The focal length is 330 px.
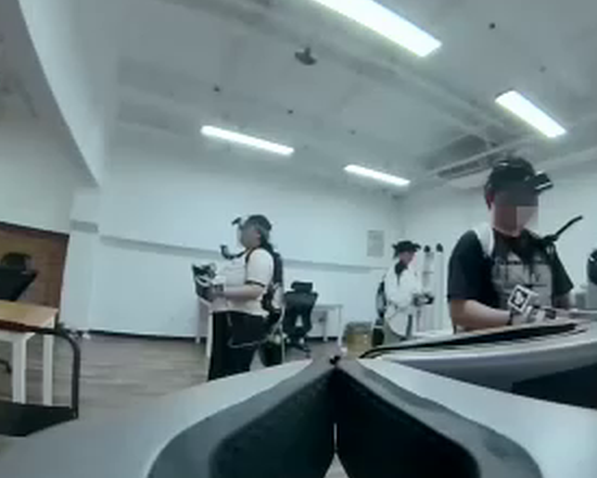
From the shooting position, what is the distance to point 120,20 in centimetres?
268.1

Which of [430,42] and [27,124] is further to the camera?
[27,124]

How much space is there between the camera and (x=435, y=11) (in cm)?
241.0

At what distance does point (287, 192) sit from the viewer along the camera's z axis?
556.0 cm

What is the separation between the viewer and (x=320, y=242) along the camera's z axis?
5.828 meters

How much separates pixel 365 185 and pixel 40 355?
561.3cm

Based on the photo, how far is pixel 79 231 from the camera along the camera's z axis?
163.26 inches

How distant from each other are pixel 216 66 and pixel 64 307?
3.705 meters

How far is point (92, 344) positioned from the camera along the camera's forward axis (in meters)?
3.811

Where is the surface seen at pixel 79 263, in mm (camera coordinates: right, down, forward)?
(-2994, 397, 4135)

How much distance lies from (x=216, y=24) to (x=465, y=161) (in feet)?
12.079

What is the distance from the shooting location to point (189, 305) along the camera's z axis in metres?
4.890

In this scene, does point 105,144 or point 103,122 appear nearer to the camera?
point 103,122

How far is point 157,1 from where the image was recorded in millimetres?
2291

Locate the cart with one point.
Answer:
(20,403)

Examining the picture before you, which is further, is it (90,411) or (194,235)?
(194,235)

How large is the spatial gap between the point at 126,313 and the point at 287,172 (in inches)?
131.64

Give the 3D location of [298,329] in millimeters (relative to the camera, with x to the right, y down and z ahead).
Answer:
(-7, 1291, 4685)
